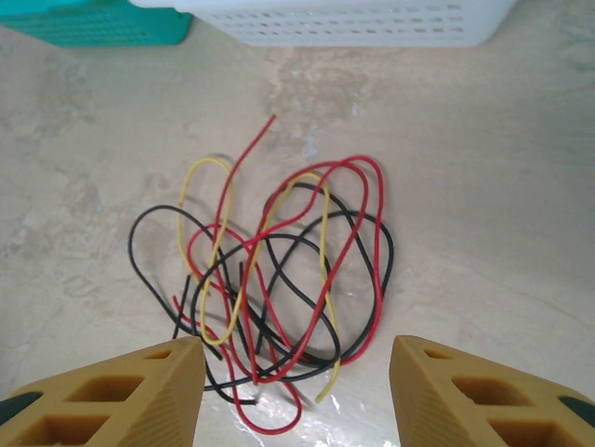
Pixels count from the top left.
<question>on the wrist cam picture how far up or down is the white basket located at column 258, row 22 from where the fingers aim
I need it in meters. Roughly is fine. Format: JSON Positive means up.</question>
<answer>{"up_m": 0.08}</answer>
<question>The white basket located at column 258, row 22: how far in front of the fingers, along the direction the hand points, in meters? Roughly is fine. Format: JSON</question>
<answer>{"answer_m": 0.22}</answer>
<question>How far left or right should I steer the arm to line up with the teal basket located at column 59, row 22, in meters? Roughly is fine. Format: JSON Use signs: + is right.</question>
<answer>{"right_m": -0.22}</answer>
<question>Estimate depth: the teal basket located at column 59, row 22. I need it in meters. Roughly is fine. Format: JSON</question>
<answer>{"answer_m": 0.32}</answer>
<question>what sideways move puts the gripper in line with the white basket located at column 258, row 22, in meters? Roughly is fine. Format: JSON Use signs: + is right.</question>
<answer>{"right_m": -0.03}</answer>
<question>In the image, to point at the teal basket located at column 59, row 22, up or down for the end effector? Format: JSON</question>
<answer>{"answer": "up"}</answer>
